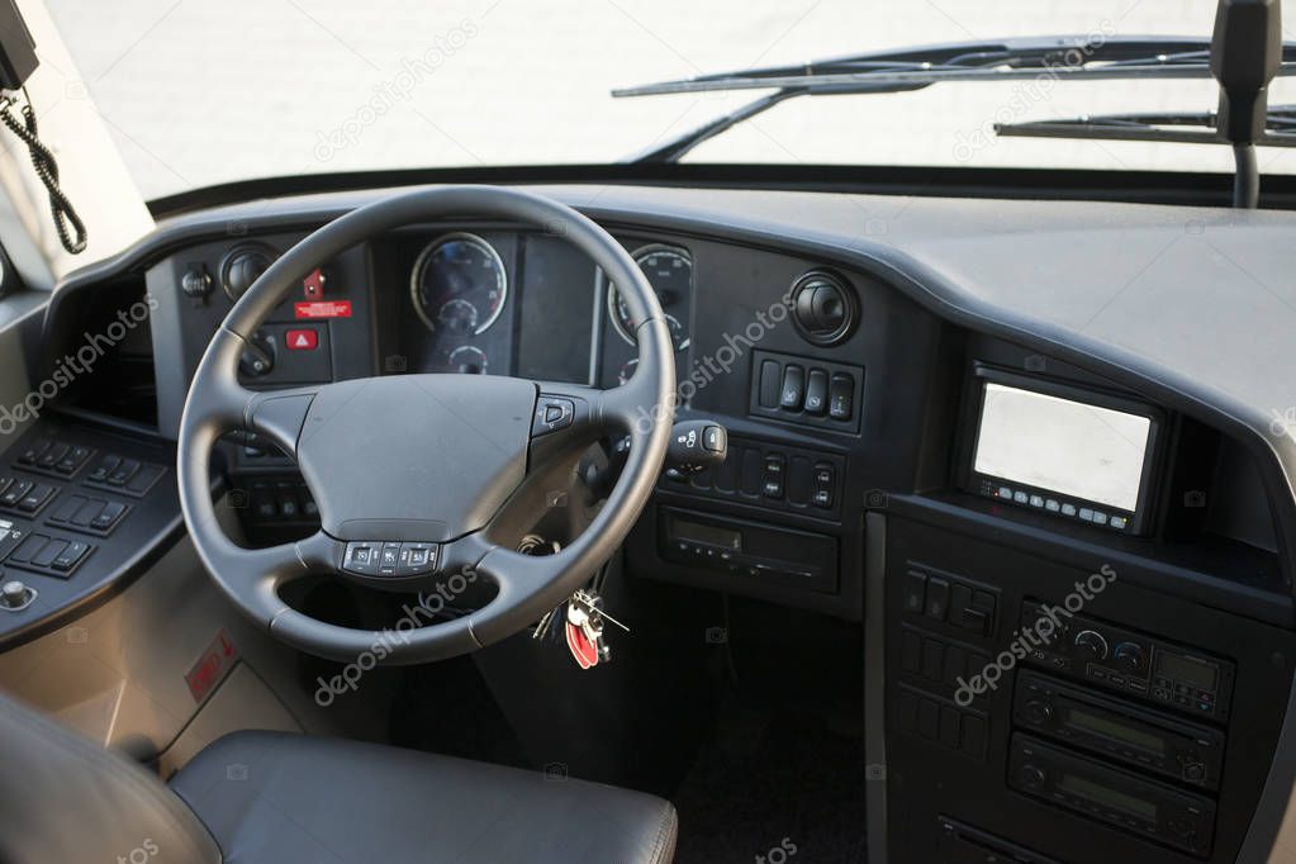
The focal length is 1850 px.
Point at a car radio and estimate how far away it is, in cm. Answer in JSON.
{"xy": [1119, 730], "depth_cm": 161.1}
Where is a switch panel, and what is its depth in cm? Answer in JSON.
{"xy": [770, 478], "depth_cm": 175.5}
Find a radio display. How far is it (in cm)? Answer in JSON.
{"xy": [1063, 446], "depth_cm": 157.3}
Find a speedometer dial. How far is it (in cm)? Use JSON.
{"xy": [664, 285], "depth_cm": 177.5}
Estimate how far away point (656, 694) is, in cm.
210.9
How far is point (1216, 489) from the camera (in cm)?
154.6
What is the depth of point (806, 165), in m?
1.961
